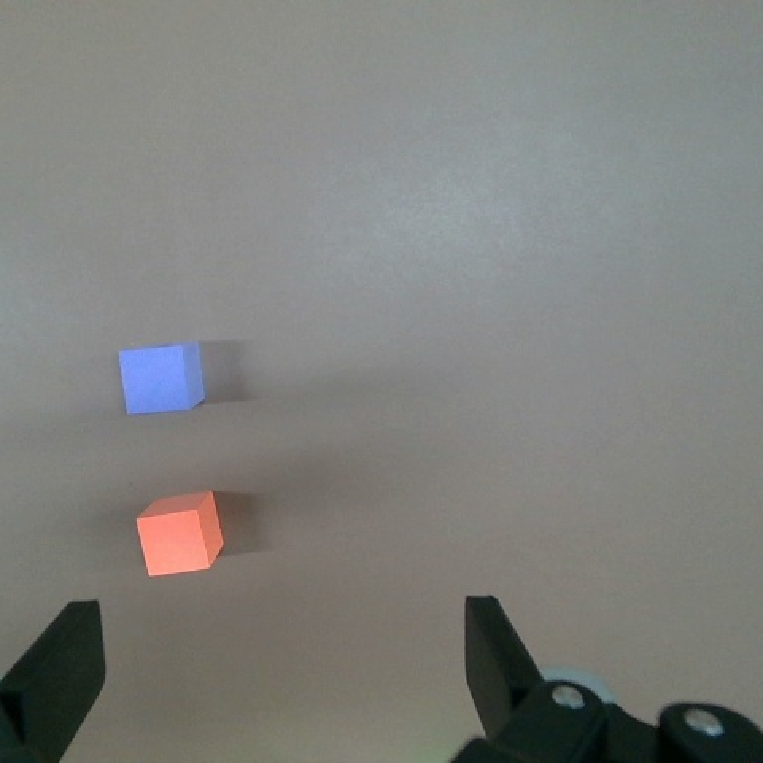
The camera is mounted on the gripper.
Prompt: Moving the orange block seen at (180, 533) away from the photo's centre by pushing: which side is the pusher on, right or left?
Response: right

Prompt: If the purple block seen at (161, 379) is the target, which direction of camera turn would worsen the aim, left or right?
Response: right

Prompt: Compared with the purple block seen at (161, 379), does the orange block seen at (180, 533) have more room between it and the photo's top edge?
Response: yes

